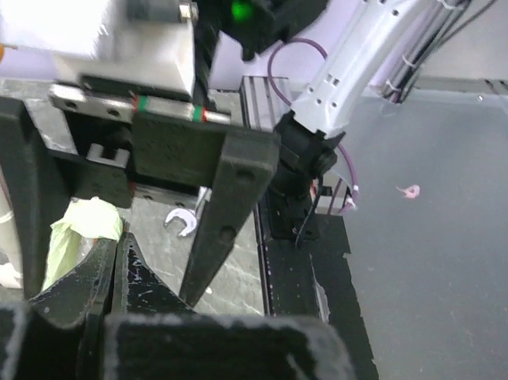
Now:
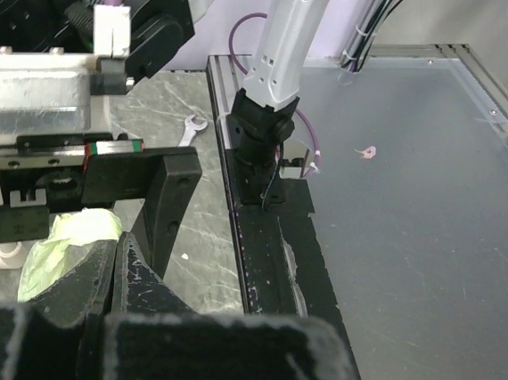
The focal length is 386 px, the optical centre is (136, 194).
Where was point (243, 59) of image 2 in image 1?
[280, 82]
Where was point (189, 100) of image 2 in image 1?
hidden
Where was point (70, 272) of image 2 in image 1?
on the gripper
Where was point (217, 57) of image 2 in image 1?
[251, 78]
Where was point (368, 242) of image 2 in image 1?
[409, 291]
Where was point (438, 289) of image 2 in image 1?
[489, 352]
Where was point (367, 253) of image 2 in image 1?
[408, 303]
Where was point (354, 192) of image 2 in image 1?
[394, 234]
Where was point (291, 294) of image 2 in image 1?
hidden
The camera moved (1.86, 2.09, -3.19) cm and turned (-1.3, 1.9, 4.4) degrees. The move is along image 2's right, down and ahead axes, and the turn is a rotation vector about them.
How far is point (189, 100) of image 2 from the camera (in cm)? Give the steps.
In image 1: hidden, so can't triangulate
Estimated depth ≈ 75.7 cm
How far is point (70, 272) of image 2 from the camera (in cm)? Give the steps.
In image 1: it moves with the camera, so can't triangulate
Estimated depth ≈ 9.9 cm
